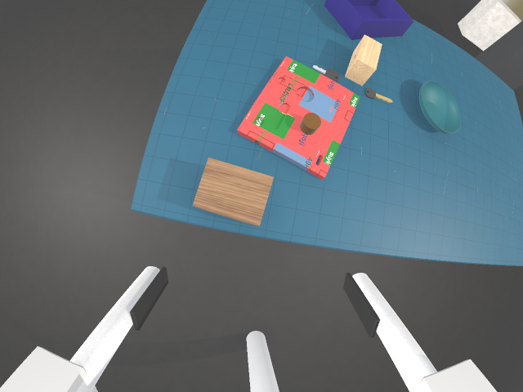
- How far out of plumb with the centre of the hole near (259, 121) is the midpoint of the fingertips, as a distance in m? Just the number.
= 0.162
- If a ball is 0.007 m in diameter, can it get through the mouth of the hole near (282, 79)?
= yep
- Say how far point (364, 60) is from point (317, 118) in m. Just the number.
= 0.127
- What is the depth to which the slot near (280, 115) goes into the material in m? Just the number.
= 0.004
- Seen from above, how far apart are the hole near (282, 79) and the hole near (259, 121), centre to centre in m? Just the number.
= 0.076
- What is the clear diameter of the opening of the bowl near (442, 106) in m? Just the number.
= 0.102
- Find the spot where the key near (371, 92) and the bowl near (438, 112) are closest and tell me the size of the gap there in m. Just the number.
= 0.052
